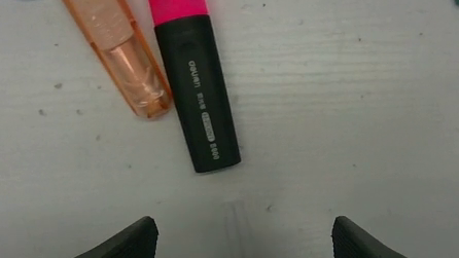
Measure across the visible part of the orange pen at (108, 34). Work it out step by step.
True size ~ 2.4 cm
Endpoints: (91, 45), (134, 19)
Size in the image = sqrt((134 - 91)**2 + (45 - 19)**2) = 50 px
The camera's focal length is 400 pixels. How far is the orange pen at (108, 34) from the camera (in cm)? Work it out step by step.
Depth = focal length * true size / size in the image = 400 * 2.4 / 50 = 19.2 cm
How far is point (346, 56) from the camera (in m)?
0.209
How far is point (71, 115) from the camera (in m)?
0.199
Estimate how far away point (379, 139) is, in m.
0.213
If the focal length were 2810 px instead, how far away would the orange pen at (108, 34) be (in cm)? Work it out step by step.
Depth = focal length * true size / size in the image = 2810 * 2.4 / 50 = 134.9 cm
